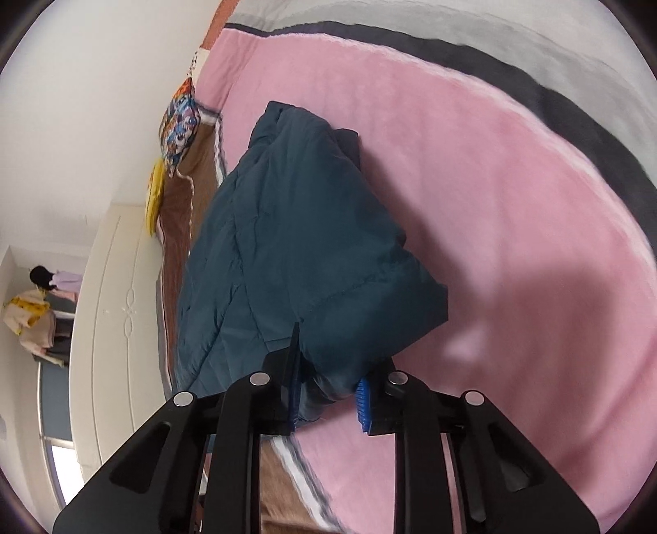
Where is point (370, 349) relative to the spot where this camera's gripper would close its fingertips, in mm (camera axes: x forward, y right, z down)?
(-37, 15, -5)

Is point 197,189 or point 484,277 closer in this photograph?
point 484,277

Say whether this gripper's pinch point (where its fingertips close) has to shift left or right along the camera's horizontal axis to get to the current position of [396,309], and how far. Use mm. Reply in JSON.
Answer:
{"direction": "right", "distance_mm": 26}

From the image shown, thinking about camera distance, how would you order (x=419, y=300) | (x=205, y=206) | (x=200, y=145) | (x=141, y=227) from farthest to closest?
1. (x=141, y=227)
2. (x=200, y=145)
3. (x=205, y=206)
4. (x=419, y=300)

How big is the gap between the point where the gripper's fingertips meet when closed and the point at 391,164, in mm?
122

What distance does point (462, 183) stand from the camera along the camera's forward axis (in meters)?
0.12

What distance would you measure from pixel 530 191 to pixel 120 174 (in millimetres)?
1882

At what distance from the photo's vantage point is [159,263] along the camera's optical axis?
47.38 inches

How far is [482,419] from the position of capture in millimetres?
51

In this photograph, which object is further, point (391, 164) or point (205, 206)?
point (205, 206)

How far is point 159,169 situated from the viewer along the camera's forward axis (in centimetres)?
113.8

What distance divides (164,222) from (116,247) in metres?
0.44

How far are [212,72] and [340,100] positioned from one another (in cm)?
96.1

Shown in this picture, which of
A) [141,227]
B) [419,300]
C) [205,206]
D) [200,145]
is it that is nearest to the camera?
[419,300]

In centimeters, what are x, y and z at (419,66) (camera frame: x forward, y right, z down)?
(14.0, 7.1, -15.4)

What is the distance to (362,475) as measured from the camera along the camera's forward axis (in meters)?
0.16

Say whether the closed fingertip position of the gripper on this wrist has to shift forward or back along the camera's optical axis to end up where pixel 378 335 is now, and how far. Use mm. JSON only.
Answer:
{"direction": "back", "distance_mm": 35}

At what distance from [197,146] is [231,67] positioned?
376 millimetres

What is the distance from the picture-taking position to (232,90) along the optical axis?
2.398 ft

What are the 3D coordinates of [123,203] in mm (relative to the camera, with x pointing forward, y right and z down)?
(1304, -1435, -440)

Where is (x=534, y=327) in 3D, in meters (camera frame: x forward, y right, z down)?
(0.089, 0.101, 0.030)

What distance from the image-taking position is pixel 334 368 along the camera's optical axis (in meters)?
0.09

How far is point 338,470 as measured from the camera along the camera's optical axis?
0.18 m

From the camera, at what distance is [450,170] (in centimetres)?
13.0

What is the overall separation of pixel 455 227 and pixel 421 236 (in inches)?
0.93

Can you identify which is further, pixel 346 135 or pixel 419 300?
pixel 346 135

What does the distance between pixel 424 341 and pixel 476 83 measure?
0.17 metres
